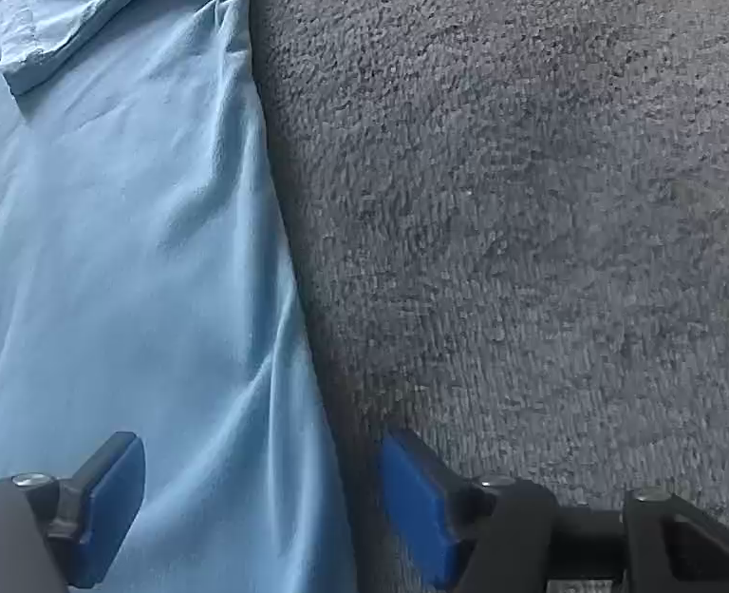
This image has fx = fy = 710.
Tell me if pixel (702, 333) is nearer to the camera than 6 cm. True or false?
False
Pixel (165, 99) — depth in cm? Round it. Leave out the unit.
21
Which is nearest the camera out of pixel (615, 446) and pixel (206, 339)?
pixel (615, 446)
